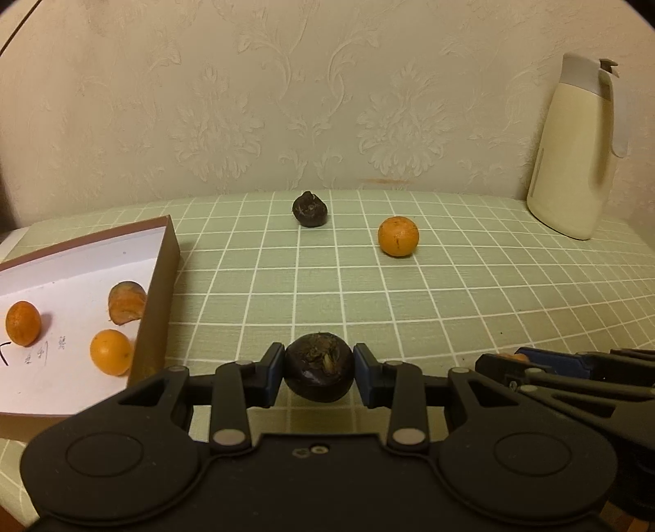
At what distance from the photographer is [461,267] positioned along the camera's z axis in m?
0.277

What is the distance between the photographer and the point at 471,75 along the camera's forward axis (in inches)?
12.76

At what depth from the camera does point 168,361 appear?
0.631 feet

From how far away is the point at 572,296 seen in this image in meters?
0.239

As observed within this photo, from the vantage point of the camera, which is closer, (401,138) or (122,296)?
(122,296)

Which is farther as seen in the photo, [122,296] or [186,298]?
[186,298]

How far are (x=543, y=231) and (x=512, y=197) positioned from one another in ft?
0.406

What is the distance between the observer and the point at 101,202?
0.417 m

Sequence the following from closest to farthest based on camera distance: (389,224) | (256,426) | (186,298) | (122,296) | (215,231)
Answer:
1. (256,426)
2. (122,296)
3. (186,298)
4. (389,224)
5. (215,231)

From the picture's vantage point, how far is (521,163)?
402 mm

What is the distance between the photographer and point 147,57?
0.289m

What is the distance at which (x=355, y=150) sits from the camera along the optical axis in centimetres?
40.2

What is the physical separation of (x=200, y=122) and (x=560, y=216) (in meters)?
0.526

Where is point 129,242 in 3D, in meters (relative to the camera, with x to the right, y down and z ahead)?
(-0.196, -0.036, 0.267)

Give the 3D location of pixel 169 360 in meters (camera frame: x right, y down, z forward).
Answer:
(-0.109, 0.059, 0.194)

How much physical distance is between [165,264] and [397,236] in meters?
0.204

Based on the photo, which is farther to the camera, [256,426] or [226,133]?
[226,133]

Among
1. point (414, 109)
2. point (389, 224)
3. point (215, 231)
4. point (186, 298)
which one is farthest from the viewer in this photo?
point (414, 109)

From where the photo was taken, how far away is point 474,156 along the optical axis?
40.3 centimetres

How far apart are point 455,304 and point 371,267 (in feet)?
0.273

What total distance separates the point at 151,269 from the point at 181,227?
0.284 feet

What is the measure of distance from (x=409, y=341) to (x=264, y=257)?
157 mm

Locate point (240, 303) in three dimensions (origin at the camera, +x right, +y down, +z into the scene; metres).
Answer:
(-0.065, 0.021, 0.241)
